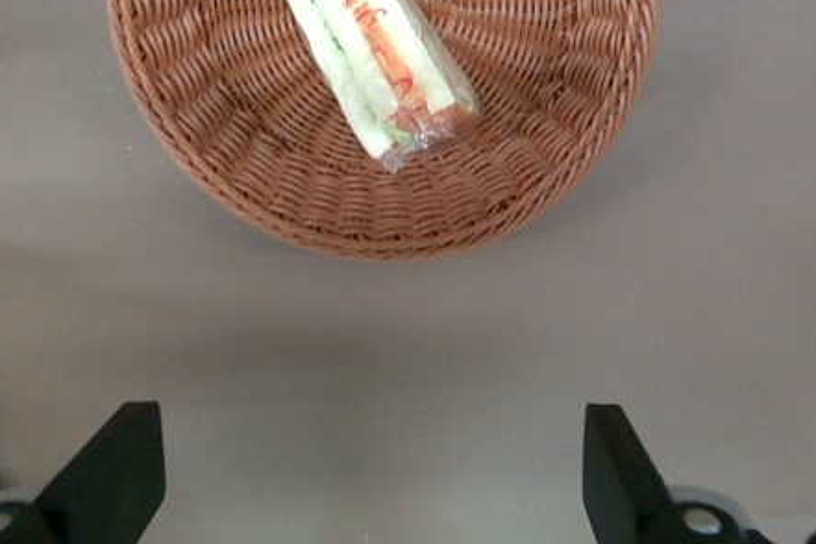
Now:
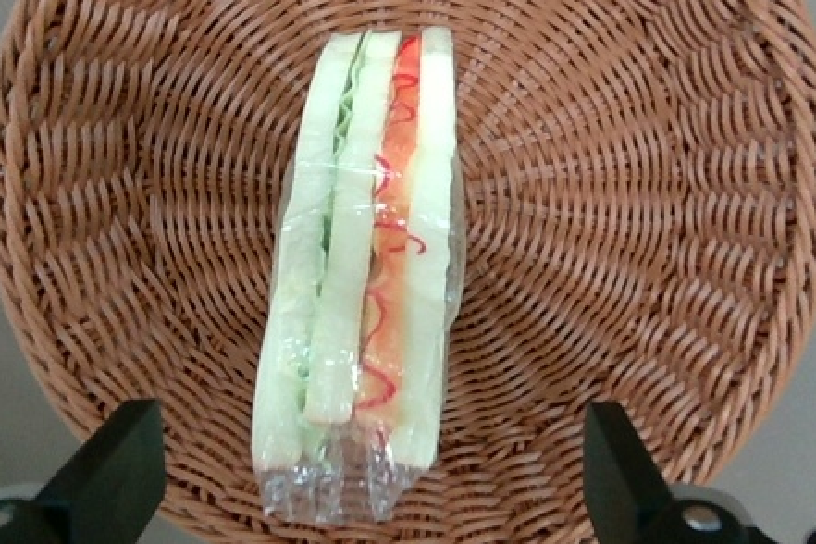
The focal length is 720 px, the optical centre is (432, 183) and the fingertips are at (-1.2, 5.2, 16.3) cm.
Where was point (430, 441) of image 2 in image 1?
[446, 91]
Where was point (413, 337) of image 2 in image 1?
[403, 48]
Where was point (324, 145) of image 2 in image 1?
[306, 3]
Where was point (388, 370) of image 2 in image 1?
[403, 73]
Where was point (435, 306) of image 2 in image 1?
[406, 30]
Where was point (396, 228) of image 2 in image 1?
[366, 12]
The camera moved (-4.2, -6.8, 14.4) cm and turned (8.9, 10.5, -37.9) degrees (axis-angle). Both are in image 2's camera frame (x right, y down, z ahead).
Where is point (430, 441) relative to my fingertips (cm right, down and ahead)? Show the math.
Same point in image 1: (446, 91)
Lens distortion: small
Corrected for the turn = (446, 91) rotated by (-8.9, -10.5, 37.9) degrees = (341, 181)
Shift in y = 181 - 441 = -260 px
Pixels from centre = 181 - 183 = -2 px
Depth = (focal length × move down - pixels from centre × move ahead) / shift = (720 × (-6.8) - (-2) × 14.4) / (-260) = (-4896 - (-28.8)) / (-260) = -4867.2 / (-260) = 18.7 cm
Right of the camera = (x - centre x) × depth / focal length = (430 - 432) × 18.7 / 720 = -0.1 cm
Down from the camera = (y - centre y) × depth / focal length = (441 - 183) × 18.7 / 720 = 6.7 cm
Offset = (right, down, depth) - fingertips = (-0.1, 6.7, 18.7) - (-1.2, 5.2, 16.3) = (1.1, 1.5, 2.4) cm
Would closing now pinch that exact spot? no
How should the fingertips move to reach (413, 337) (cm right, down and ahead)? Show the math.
Same point in image 1: (403, 48)
Lens distortion: small
Corrected for the turn = (403, 48) rotated by (-8.9, -10.5, 37.9) degrees = (334, 121)
Shift in y = 121 - 337 = -216 px
Pixels from centre = 121 - 183 = -62 px
Depth = (focal length × move down - pixels from centre × move ahead) / shift = (720 × (-6.8) - (-62) × 14.4) / (-216) = (-4896 - (-892.8)) / (-216) = -4003.2 / (-216) = 18.5 cm
Right of the camera = (x - centre x) × depth / focal length = (413 - 432) × 18.5 / 720 = -0.5 cm
Down from the camera = (y - centre y) × depth / focal length = (337 - 183) × 18.5 / 720 = 4.0 cm
Offset = (right, down, depth) - fingertips = (-0.5, 4.0, 18.5) - (-1.2, 5.2, 16.3) = (0.7, -1.2, 2.2) cm
Would closing now pinch that exact spot? no
